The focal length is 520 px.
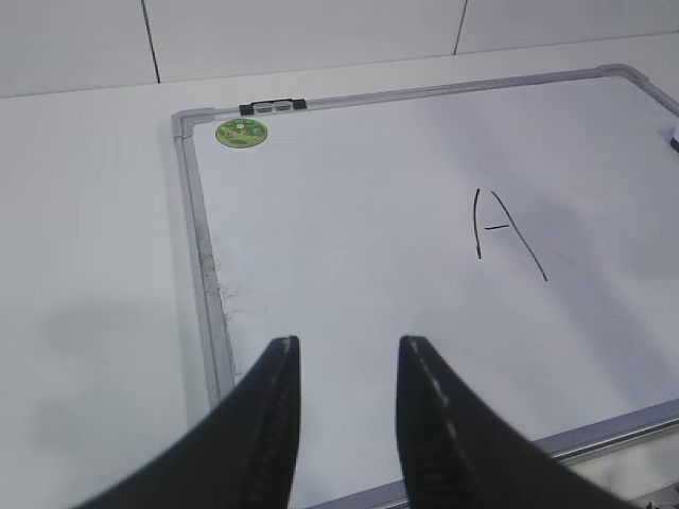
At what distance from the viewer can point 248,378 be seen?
96 millimetres

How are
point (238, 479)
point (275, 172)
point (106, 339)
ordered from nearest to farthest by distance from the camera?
point (238, 479)
point (106, 339)
point (275, 172)

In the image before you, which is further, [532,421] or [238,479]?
[532,421]

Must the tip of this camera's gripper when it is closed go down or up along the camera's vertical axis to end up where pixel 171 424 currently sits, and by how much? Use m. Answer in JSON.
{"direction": "down", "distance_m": 0.086}

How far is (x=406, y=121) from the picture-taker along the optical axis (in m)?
0.606

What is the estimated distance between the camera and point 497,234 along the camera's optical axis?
18.88 inches

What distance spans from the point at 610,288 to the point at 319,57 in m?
0.445

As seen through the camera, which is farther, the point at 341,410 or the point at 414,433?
the point at 341,410

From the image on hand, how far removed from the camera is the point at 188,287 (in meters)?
0.419

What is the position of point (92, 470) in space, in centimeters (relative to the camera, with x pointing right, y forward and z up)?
(-14.9, 31.7, -14.1)

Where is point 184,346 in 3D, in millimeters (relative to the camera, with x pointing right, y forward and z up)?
(-113, 381, -80)

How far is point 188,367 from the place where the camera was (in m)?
0.369

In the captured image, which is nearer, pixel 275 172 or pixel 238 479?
pixel 238 479

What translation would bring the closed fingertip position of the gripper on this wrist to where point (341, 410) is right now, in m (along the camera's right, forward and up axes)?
(-0.002, 0.230, -0.081)

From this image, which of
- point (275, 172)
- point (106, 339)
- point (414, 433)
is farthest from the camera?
point (275, 172)

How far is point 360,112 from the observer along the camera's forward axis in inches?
24.24

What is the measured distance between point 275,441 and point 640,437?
0.352 m

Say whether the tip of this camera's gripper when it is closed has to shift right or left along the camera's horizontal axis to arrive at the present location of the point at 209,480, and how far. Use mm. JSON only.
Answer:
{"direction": "left", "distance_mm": 19}

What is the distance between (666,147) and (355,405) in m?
0.484

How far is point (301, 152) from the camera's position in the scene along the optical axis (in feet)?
1.819

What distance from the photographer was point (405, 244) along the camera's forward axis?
0.465 m

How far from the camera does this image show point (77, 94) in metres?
0.613

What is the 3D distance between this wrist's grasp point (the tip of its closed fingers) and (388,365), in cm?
26.5

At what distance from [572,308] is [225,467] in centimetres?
40.9

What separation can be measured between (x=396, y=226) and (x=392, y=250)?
0.104 feet

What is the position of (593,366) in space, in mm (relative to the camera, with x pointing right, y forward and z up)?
(186, 386, -95)

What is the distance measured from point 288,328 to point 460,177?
253 mm
